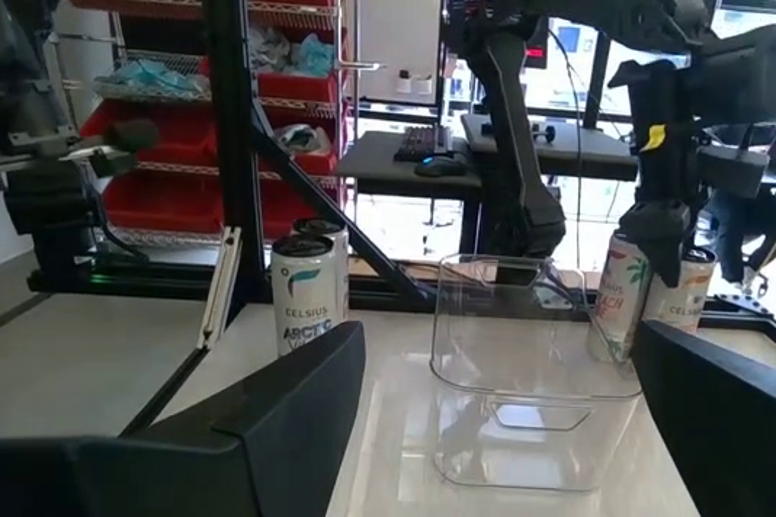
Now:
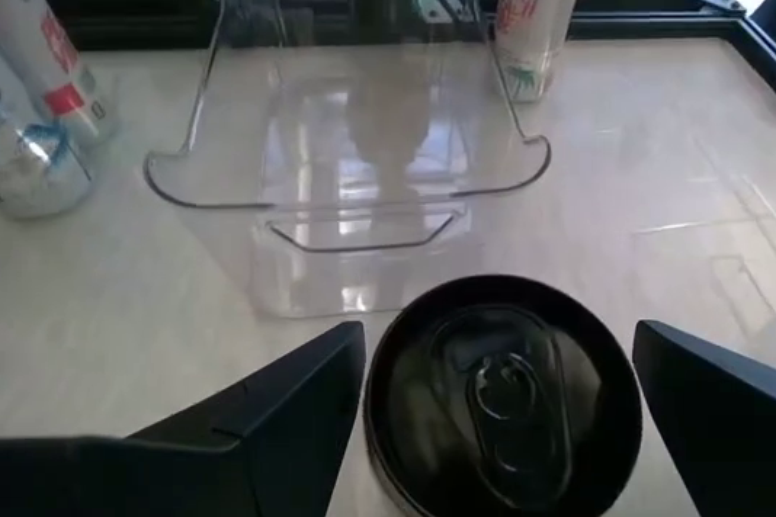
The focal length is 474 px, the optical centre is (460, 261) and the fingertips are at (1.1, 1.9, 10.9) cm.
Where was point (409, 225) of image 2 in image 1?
[562, 415]
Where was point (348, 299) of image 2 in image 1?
[507, 473]
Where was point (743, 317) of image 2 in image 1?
out of view
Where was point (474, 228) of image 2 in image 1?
[597, 429]
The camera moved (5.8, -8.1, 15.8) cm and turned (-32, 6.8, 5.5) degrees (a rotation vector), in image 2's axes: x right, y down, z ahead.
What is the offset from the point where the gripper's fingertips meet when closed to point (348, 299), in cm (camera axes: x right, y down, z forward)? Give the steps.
In image 1: (507, 473)
Lens distortion: small
Without the rotation = (507, 473) rotated by (32, -6.8, -5.5) degrees = (454, 193)
Parallax in x = 454 − 348 = 106 px
Pixels from centre = 454 − 460 = -6 px
Depth = (focal length × move right − pixels from centre × move ahead) ÷ parallax = (474 × 5.8 − (-6) × 15.8) ÷ 106 = (2749.2 − (-94.8)) ÷ 106 = 2844 ÷ 106 = 26.8 cm
Right of the camera = (x − centre x) × depth ÷ focal length = (348 − 460) × 26.8 ÷ 474 = -6.3 cm
Down from the camera = (y − centre y) × depth ÷ focal length = (299 − 261) × 26.8 ÷ 474 = 2.1 cm
From the fingertips = (right, down, depth) − fingertips = (-6.3, 2.1, 26.8) − (1.1, 1.9, 10.9) = (-7.4, 0.2, 15.9) cm
Would closing now pinch that exact spot? no
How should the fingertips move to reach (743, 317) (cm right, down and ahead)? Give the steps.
In image 1: out of view, so can't triangulate
Estimated depth ≈ 29.5 cm
Right of the camera ≈ 17.8 cm
Down from the camera ≈ 3.5 cm
From the fingertips = (right, down, depth) − fingertips = (17.8, 3.5, 29.5) − (1.1, 1.9, 10.9) = (16.7, 1.6, 18.6) cm
Would closing now pinch that exact spot? no
